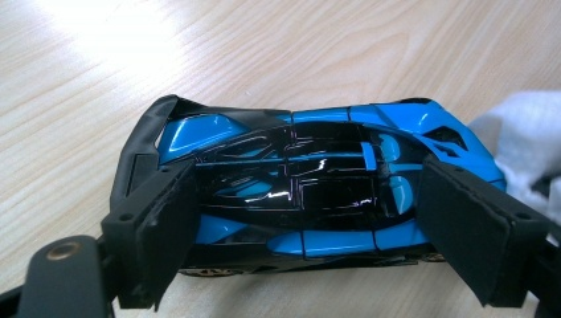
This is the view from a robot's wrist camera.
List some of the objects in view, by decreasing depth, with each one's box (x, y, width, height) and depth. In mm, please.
- white cloth: [470, 91, 91, 133]; 111 mm
- blue black toy car: [111, 97, 393, 180]; 103 mm

